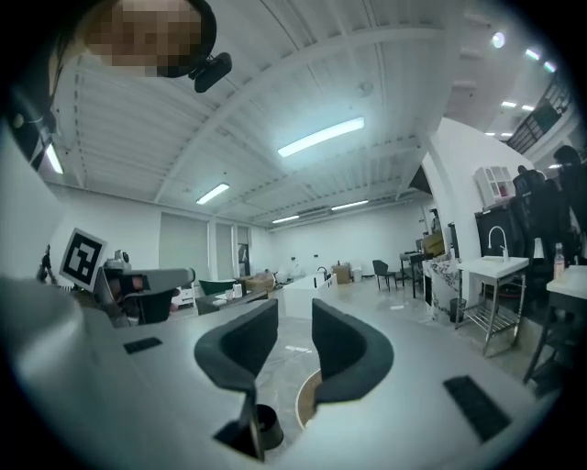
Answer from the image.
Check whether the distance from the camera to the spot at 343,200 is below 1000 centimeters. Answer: Yes.
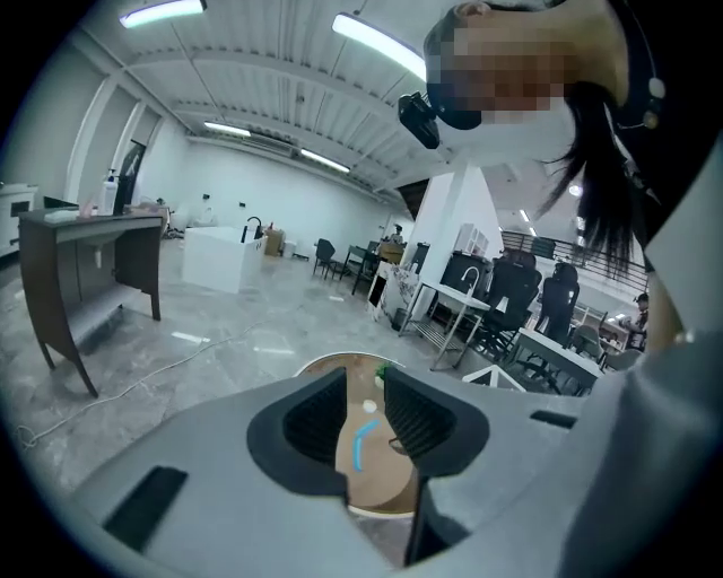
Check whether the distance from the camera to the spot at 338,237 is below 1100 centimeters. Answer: Yes.
